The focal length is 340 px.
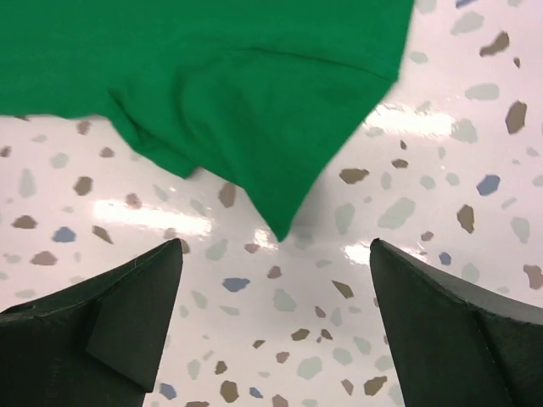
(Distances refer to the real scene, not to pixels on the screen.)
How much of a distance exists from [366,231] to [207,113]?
0.133 m

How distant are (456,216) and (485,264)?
0.039m

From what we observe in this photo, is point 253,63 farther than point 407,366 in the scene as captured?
Yes

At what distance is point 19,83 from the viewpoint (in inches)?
9.09

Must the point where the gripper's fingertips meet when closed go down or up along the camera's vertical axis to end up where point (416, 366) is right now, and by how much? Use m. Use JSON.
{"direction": "down", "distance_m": 0.030}

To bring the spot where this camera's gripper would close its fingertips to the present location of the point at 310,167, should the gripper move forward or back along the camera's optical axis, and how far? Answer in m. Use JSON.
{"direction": "forward", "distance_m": 0.072}

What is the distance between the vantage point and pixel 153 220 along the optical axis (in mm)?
241

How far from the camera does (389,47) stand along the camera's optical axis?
207 millimetres

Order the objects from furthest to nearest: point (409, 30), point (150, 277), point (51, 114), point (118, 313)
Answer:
point (51, 114) > point (409, 30) > point (150, 277) > point (118, 313)

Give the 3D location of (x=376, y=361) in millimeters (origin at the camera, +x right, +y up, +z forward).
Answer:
(72, -113, 244)

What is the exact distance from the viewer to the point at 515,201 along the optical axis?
219 millimetres

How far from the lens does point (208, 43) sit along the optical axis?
0.214 m

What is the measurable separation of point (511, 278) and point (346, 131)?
152mm

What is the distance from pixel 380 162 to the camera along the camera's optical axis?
8.75 inches

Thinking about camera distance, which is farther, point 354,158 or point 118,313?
point 354,158

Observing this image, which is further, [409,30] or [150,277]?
[409,30]

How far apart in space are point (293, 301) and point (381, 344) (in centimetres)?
7.1

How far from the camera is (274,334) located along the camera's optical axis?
0.812ft

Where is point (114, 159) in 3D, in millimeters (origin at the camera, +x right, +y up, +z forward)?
(-117, 35, 237)

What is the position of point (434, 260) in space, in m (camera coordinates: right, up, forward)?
(0.108, -0.036, 0.229)

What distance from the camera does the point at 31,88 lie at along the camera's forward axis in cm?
23.1

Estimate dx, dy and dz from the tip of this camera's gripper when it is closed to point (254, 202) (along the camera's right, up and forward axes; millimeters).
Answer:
(-14, 22, 67)

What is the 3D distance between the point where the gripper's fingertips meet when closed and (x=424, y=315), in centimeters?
7.1

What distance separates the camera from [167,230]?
0.242 meters

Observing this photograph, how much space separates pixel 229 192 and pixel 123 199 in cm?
7.9

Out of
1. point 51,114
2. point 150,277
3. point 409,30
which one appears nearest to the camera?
point 150,277

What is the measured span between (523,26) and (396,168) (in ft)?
0.371
